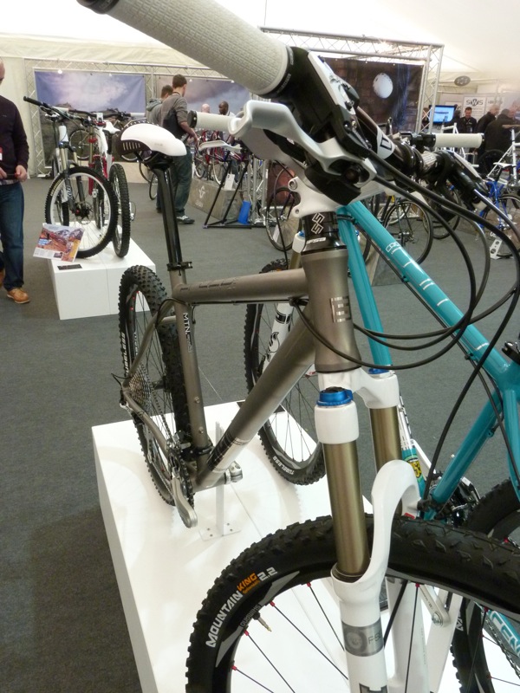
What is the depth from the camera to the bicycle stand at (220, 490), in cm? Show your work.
Edge pixels: (220, 423), (203, 540)
Actual size parallel to the image plane ≈ 30.3 cm
Apparent size = √((220 − 203)² + (540 − 423)²) = 118 px
Focal length ≈ 520 px
Depth = focal length × actual size ÷ apparent size = 520 × 30.3 ÷ 118 = 133.5 cm
